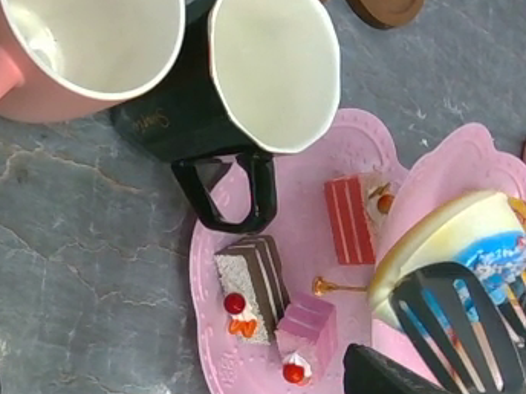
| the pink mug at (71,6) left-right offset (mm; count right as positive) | -50 |
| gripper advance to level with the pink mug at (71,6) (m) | 0.22 |
